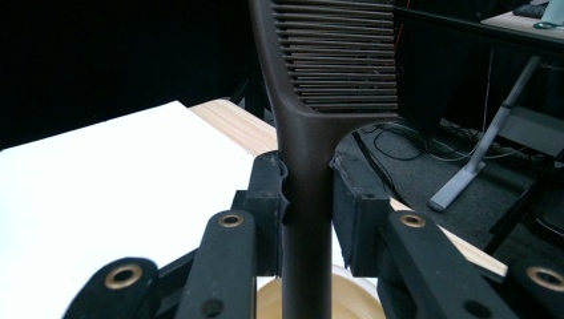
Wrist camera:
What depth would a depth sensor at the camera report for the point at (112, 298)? about 52 millimeters
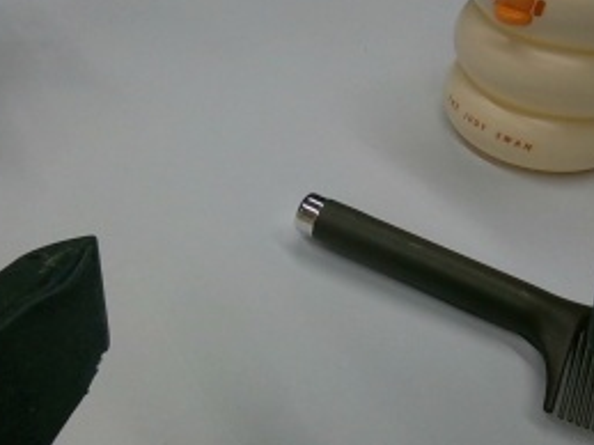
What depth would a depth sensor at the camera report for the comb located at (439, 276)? about 190 millimeters
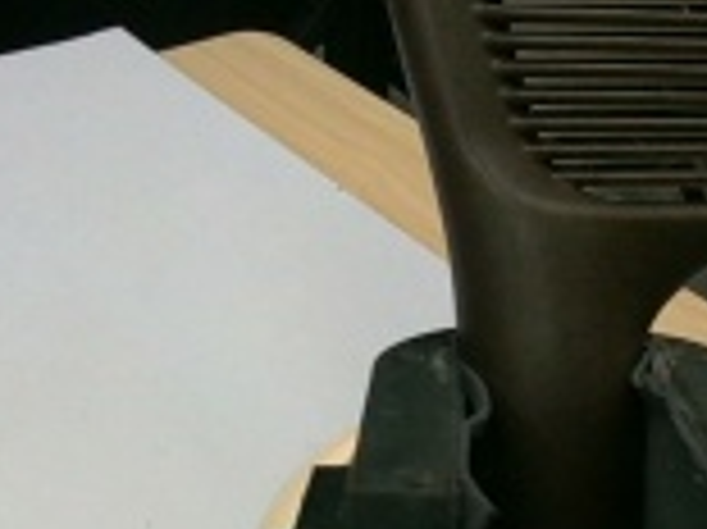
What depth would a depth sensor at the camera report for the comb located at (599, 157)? about 95 millimeters
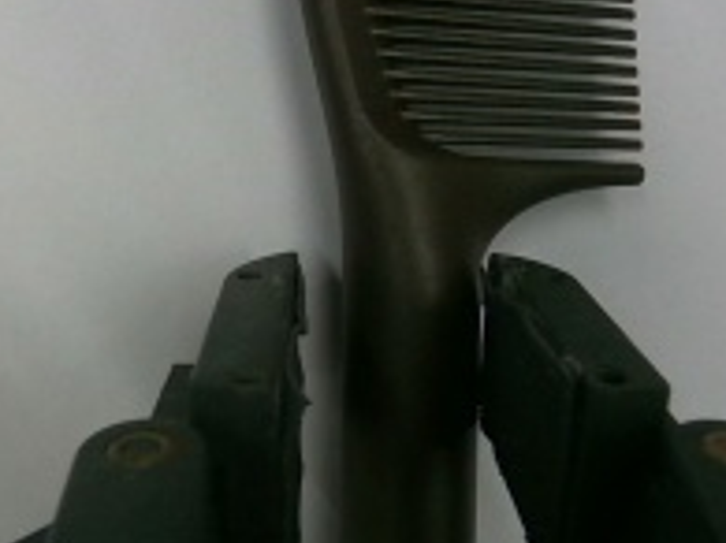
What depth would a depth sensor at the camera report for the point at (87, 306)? about 108 millimeters
